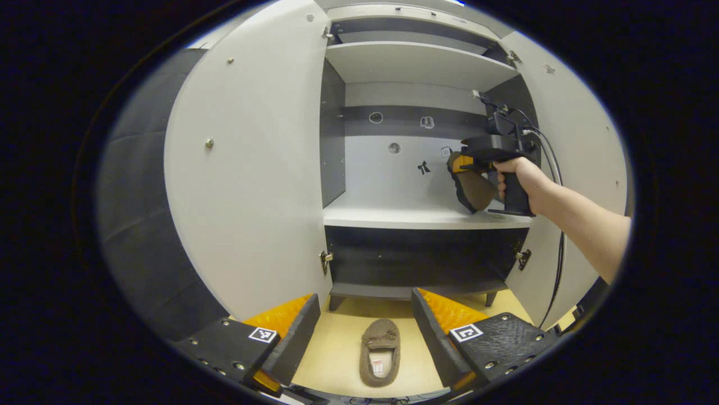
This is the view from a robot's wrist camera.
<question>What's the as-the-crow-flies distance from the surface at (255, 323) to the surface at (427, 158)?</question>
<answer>22.6 inches</answer>
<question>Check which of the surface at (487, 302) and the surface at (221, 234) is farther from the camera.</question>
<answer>the surface at (487, 302)</answer>
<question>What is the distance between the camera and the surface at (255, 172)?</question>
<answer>5.9 inches</answer>
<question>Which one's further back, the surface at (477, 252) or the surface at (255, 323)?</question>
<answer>the surface at (477, 252)</answer>
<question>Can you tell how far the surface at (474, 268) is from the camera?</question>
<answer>15.2 inches</answer>
